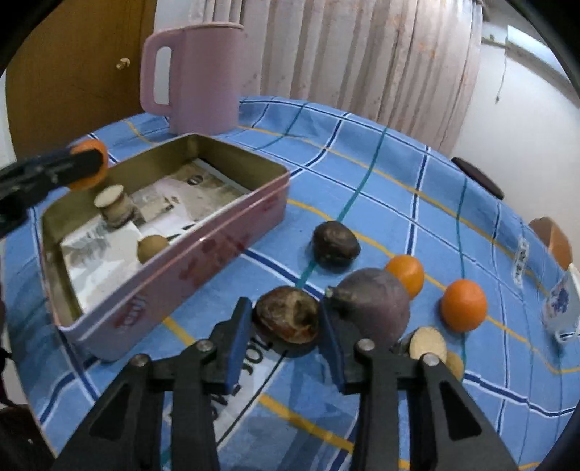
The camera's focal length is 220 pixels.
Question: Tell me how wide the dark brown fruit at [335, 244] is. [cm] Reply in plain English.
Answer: Measured across, the dark brown fruit at [335, 244] comes to 3.8 cm.

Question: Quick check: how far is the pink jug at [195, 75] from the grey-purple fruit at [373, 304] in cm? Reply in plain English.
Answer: In the real scene, the pink jug and the grey-purple fruit at [373, 304] are separated by 38.9 cm, point to point.

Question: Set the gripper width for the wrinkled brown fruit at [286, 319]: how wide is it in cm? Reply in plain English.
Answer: The span of the wrinkled brown fruit at [286, 319] from edge to edge is 3.3 cm.

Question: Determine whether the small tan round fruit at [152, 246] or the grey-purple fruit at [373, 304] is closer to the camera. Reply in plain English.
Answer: Of the small tan round fruit at [152, 246] and the grey-purple fruit at [373, 304], nearest the camera position is the grey-purple fruit.

